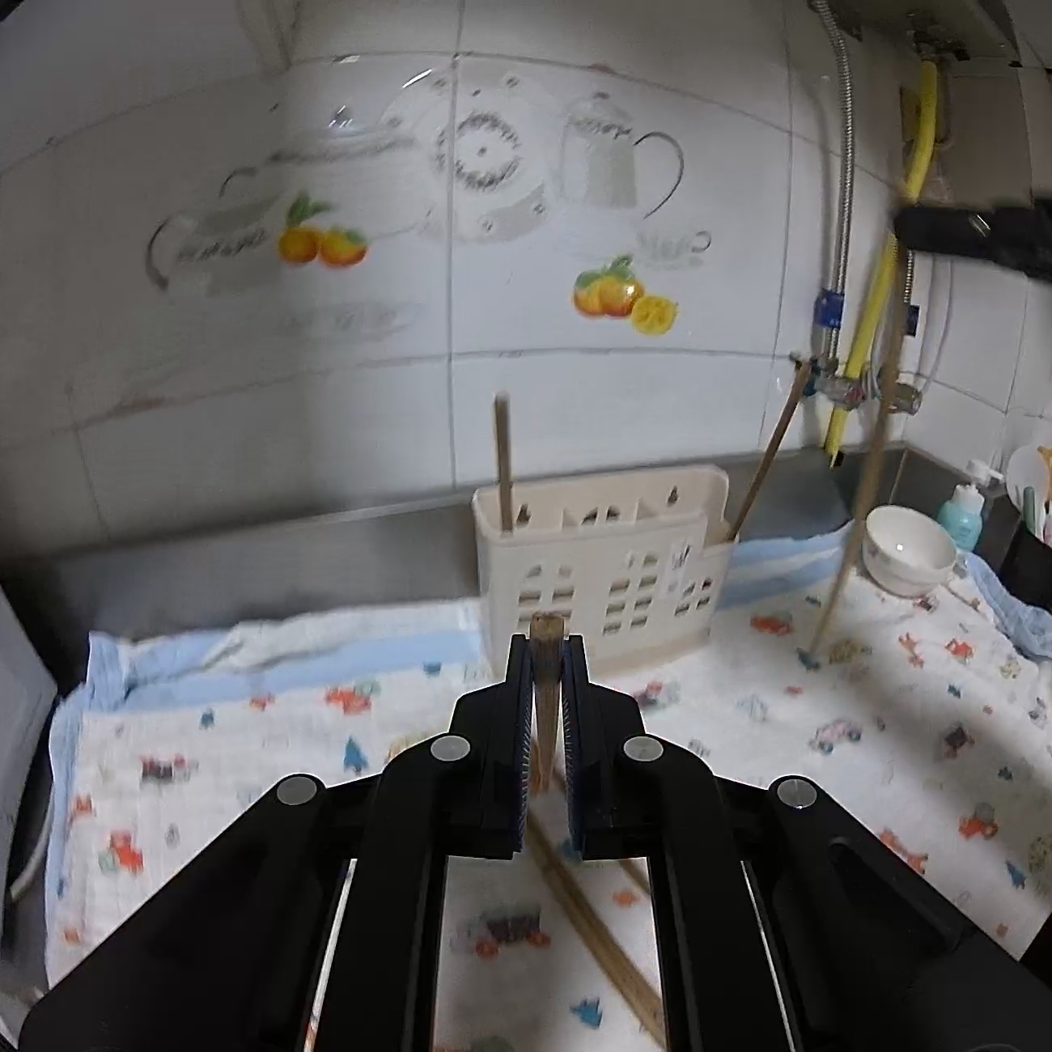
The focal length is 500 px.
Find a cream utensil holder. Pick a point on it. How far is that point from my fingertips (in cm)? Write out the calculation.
Where the fingertips would meet: pixel (547, 654), depth ≈ 13.1 cm
Cream utensil holder: pixel (609, 566), depth ≈ 32.4 cm
Ahead = object depth - fingertip depth = 32.4 - 13.1 = 19.3 cm
Right of the fingertips ≈ 4.0 cm
Down from the fingertips ≈ -0.7 cm
Straight-line distance = √(ahead² + right² + down²) = √(19.3² + 4.0² + (-0.7)²) = 19.7 cm
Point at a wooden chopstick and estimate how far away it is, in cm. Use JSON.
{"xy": [545, 647], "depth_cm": 12.6}
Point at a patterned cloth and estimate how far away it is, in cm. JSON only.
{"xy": [907, 713], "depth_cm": 32.9}
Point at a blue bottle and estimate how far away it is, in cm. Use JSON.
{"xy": [960, 518], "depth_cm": 47.6}
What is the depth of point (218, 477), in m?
0.338
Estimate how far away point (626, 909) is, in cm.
21.9
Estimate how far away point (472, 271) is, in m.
0.338
